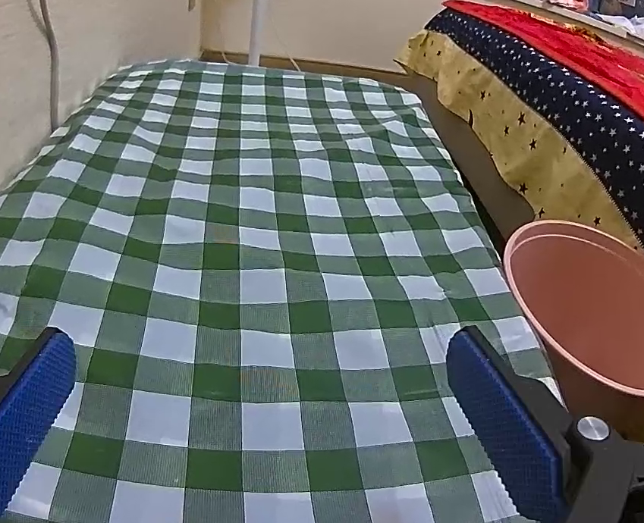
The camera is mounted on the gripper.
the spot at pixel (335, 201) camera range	43.9 cm
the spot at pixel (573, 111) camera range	60.6 cm
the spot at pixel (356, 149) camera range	51.1 cm
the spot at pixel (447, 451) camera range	24.4 cm
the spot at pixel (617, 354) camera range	48.4 cm
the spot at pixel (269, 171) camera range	45.5 cm
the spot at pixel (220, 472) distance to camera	21.3 cm
